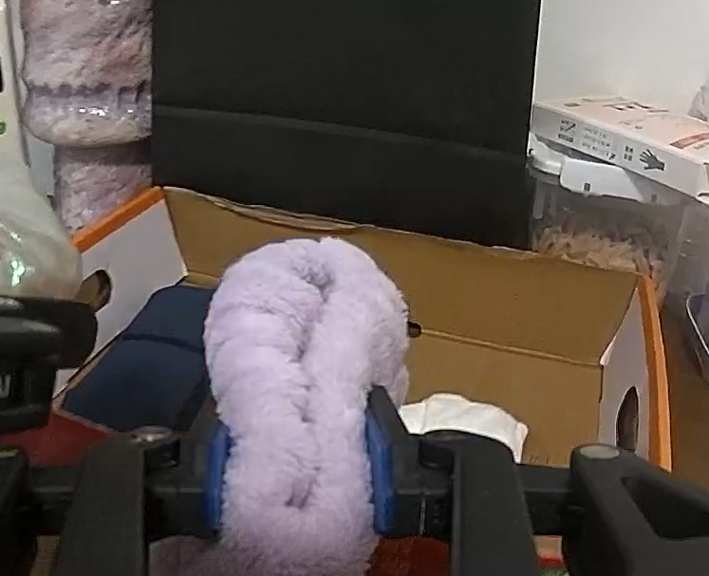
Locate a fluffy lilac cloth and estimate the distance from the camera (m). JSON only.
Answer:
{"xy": [302, 361], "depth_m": 0.133}

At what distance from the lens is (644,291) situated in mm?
372

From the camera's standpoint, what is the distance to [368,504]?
110mm

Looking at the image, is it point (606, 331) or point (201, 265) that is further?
point (201, 265)

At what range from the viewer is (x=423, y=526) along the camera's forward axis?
0.330 ft

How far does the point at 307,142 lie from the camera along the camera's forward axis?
0.44 metres

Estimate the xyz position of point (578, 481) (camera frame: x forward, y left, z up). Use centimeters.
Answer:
(8.8, -3.0, -2.6)

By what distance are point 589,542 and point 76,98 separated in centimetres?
46.6

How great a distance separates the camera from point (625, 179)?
38.8cm

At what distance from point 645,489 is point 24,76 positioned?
1.669ft

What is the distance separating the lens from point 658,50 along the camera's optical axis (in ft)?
1.48

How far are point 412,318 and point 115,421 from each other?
20.5 centimetres

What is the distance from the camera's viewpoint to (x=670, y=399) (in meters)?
0.40

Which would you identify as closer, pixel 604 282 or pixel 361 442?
pixel 361 442

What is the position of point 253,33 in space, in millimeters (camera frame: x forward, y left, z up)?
(416, 61, 158)

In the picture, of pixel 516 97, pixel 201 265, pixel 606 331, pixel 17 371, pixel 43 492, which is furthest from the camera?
pixel 201 265

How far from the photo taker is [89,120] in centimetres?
46.0

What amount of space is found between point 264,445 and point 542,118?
14.50 inches
